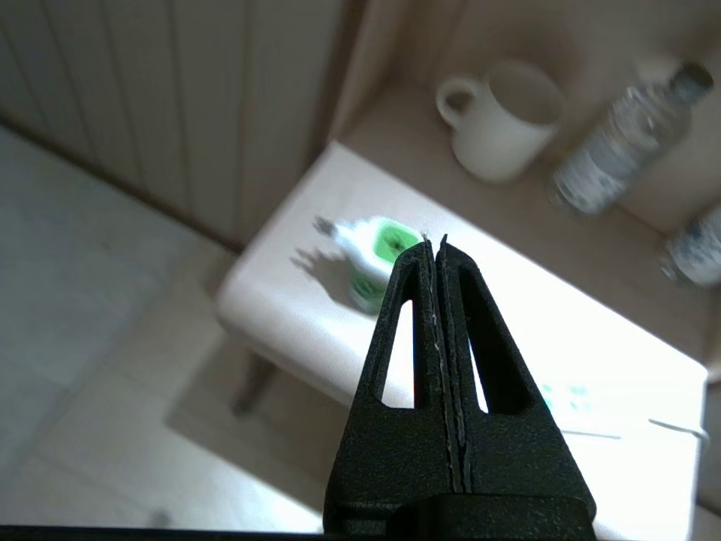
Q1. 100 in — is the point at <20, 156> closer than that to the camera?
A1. Yep

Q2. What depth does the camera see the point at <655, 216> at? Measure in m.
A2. Approx. 0.565 m

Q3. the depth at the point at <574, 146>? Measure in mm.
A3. Approx. 548 mm

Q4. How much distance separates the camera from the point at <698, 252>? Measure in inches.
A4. Approx. 19.6 in

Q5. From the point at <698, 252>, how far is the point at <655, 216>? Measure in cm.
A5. Approx. 8.1 cm

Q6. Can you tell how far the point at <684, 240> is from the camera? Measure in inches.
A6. Approx. 20.2 in

